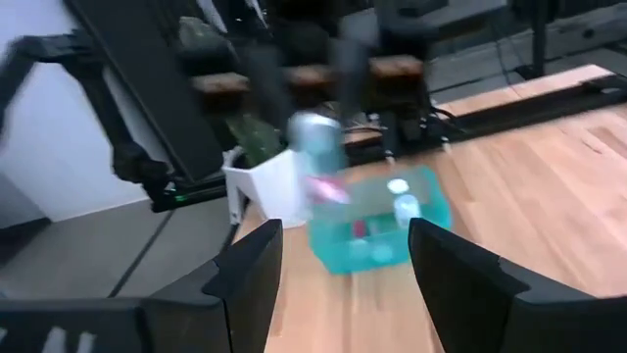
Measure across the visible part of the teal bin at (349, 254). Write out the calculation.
Real size ~ 18.3 cm
Edge pixels: (308, 240), (448, 205)
Apparent size = sqrt((448 - 308)**2 + (240 - 205)**2) = 144 px
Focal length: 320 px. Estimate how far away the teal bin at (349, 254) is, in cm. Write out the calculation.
Depth = focal length * real size / apparent size = 320 * 18.3 / 144 = 40.7 cm
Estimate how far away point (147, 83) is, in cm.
266.2
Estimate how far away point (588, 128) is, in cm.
51.3
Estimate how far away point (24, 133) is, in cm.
271.3
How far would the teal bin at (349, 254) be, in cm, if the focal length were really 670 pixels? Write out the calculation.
Depth = focal length * real size / apparent size = 670 * 18.3 / 144 = 85.1 cm
